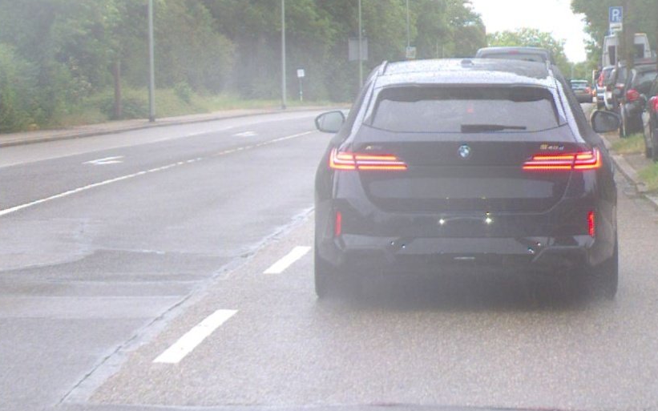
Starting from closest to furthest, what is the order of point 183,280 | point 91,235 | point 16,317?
point 16,317
point 183,280
point 91,235

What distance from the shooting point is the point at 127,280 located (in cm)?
1815

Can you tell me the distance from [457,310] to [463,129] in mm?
1046

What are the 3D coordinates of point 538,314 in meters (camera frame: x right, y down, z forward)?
(1.20, 0.62, 15.83)

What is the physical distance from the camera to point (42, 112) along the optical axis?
7326 cm

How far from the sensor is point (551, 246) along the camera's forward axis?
15931 mm

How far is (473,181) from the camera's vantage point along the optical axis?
15.9m

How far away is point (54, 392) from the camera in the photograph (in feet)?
39.0

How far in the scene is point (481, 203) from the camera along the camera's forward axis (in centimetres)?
1593

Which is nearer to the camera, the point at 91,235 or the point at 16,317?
the point at 16,317

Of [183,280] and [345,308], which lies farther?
[183,280]

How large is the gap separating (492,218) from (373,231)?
0.71m

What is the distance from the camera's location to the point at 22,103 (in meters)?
71.0

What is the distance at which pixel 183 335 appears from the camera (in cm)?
1439

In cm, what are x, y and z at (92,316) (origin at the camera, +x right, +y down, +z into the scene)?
(-132, 61, 1545)

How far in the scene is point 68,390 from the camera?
12177 millimetres

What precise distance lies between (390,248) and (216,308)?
41.9 inches

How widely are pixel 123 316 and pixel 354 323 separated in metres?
1.32

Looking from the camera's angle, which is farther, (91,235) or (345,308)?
(91,235)

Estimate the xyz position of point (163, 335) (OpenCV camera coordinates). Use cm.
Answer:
(-85, 67, 1434)

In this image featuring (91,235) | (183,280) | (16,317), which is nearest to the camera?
(16,317)

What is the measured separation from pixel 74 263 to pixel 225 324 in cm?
468

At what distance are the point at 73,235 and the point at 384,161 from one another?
21.4 ft
